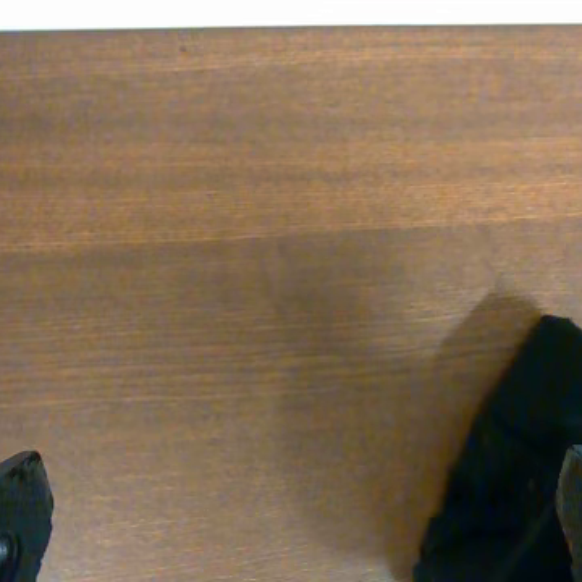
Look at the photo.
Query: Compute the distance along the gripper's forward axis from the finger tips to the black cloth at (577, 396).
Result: 0.197 meters
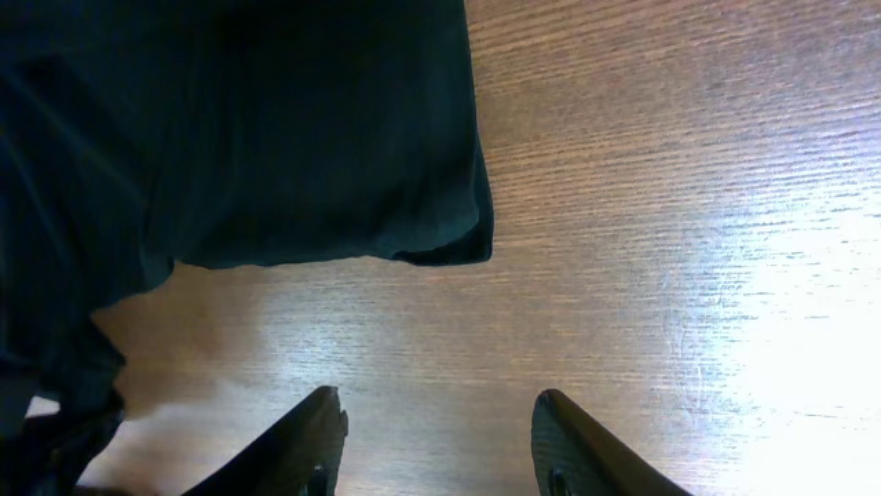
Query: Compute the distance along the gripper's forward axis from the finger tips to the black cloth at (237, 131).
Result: 0.130 meters
